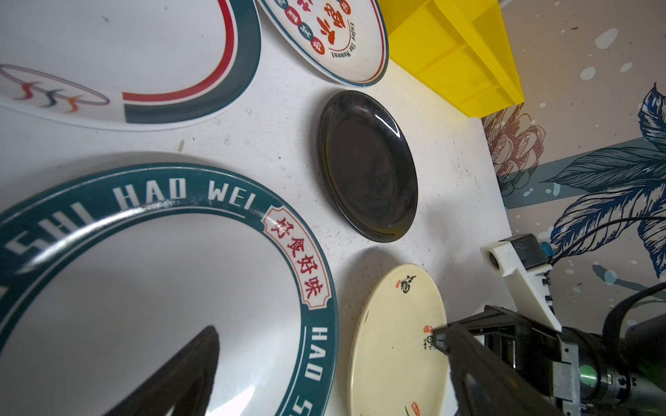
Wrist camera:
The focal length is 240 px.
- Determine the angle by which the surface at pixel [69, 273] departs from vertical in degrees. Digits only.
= 78
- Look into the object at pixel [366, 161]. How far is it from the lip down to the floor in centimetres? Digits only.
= 1.5
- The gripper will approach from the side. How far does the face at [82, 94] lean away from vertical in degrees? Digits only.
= 66
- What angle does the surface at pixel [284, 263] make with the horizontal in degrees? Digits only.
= 14
